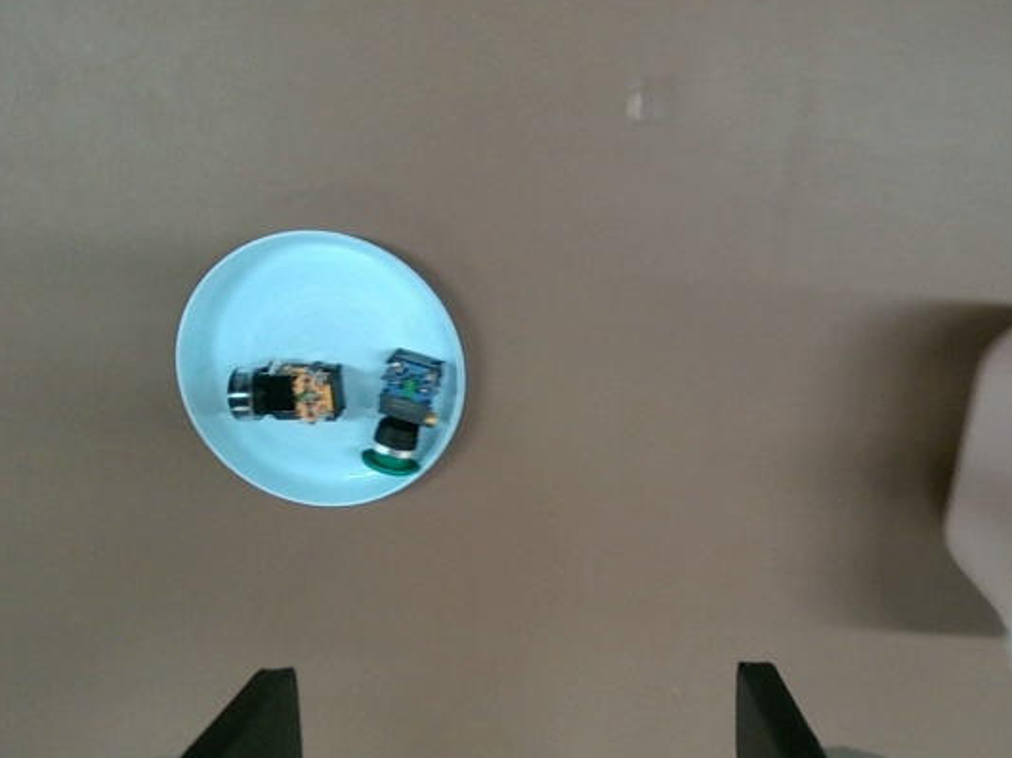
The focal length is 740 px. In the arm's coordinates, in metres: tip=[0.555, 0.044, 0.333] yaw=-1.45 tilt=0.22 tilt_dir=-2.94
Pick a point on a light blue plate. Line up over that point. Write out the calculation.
Light blue plate: at (306, 294)
Spot straight below the gripper: (543, 336)
Error right in the image: about -0.153 m
Error up in the image: about 0.031 m
Image right, in the arm's axes = (cos(yaw), sin(yaw)) = (cos(-1.45), sin(-1.45)) = (0.121, -0.993)
Image up, in the arm's axes = (-sin(yaw), cos(yaw)) = (0.993, 0.121)
Move = error right * image right + error up * image up = -0.153 * (0.121, -0.993) + 0.031 * (0.993, 0.121) = (0.012, 0.156) m
Goal = tip + move = (0.555, 0.044) + (0.012, 0.156) = (0.567, 0.200) m
Length of the move = sqrt(0.012^2 + 0.156^2) = 0.156 m
Lined up before the move (within 0.02 m)? 0.156 >= 0.02, so no
